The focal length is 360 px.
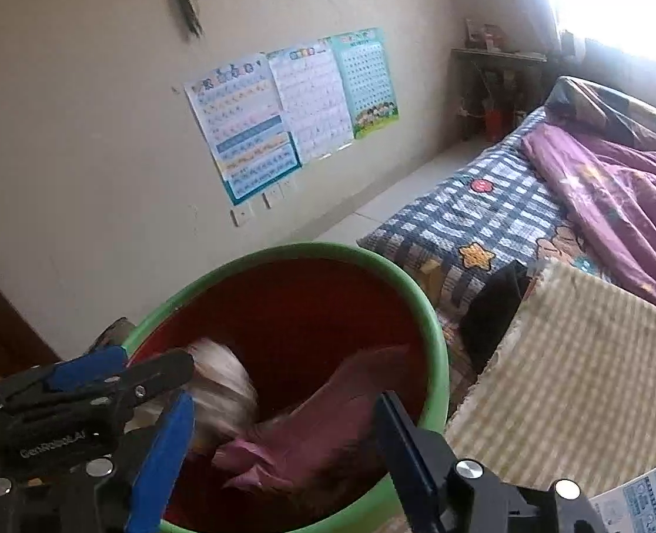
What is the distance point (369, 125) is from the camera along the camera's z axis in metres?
1.863

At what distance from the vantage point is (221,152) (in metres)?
1.359

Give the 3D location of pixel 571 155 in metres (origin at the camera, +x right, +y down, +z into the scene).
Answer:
(0.891, -0.426, 1.055)

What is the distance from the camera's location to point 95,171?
1038 millimetres

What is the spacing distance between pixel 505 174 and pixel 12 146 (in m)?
1.629

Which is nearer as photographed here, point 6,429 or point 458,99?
point 6,429

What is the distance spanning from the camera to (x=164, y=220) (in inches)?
50.73

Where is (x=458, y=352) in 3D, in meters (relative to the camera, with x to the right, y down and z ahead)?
(0.275, 0.170, 0.704)

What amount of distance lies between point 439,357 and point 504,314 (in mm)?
531

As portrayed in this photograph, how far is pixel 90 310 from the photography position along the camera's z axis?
117.6 centimetres

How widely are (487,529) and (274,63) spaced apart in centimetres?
162.0

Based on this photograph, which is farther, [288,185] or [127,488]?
[288,185]

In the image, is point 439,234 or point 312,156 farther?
point 312,156

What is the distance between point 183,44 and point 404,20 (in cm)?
135.9

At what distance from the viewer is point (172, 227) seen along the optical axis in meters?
1.324

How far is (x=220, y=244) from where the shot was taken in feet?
4.935

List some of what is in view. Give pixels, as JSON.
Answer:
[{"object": "pink wrapper", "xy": [312, 430]}]

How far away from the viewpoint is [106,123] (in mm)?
1003
